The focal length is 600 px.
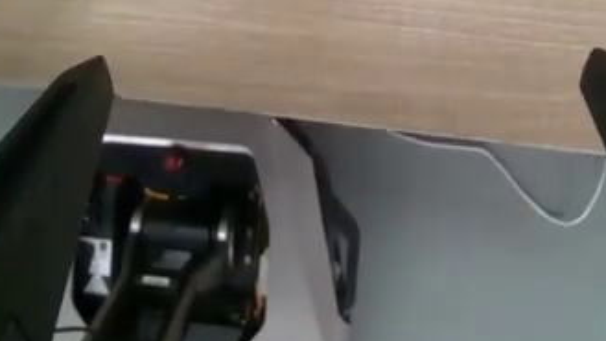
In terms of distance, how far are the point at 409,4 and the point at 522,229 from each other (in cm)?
82.3

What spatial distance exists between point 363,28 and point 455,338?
88.6 cm

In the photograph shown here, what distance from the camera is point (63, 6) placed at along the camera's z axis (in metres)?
0.41

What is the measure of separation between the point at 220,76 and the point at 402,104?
0.12 m

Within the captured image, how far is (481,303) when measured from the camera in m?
1.14

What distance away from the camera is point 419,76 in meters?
0.40

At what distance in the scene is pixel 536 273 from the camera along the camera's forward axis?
3.674 feet

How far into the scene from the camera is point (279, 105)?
1.335 feet

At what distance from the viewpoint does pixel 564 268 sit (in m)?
1.11

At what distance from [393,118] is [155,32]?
0.17 metres

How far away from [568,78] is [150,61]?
280 mm

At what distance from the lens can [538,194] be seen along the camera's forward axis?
110.4cm

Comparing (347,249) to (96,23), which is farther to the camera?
(347,249)

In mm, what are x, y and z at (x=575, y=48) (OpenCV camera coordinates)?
(176, -79, 384)

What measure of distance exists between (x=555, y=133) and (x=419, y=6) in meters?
0.12

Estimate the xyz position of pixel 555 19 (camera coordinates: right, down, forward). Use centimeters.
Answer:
(16.3, -9.8, 38.3)

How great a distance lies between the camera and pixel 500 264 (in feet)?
3.69

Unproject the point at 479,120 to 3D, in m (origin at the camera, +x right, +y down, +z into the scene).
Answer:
(0.116, -0.033, 0.396)

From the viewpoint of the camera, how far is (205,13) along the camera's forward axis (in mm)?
404

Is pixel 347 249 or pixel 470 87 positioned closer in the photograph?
pixel 470 87
